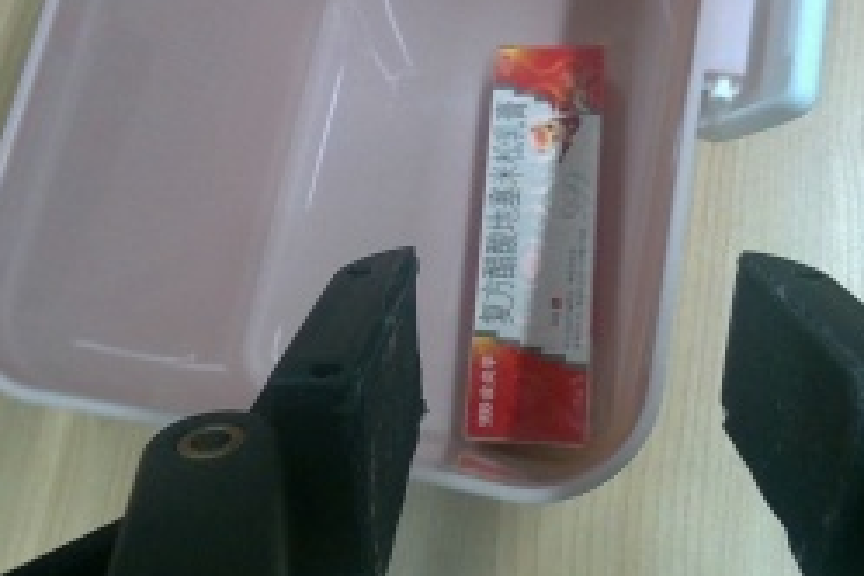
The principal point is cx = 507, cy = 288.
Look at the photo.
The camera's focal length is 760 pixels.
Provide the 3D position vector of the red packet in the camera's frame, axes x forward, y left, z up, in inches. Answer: [10.5, -0.6, 2.1]
